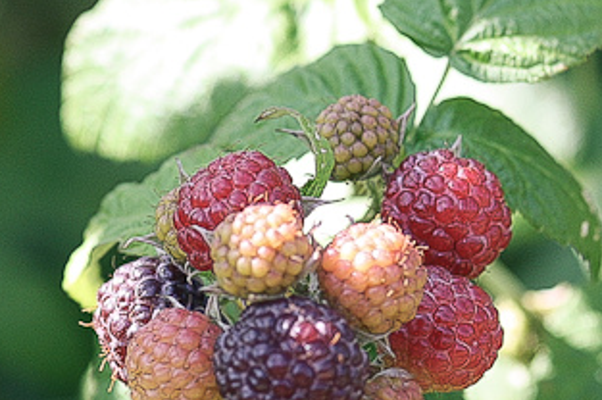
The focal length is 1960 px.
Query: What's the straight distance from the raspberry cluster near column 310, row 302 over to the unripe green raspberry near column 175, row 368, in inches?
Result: 0.5
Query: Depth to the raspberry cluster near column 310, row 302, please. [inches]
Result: 6.2
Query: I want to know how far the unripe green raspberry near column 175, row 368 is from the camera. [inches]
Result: 6.1
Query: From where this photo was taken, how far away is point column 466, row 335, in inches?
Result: 6.3
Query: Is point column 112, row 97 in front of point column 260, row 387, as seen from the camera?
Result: No.
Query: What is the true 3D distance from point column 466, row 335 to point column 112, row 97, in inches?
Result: 2.2
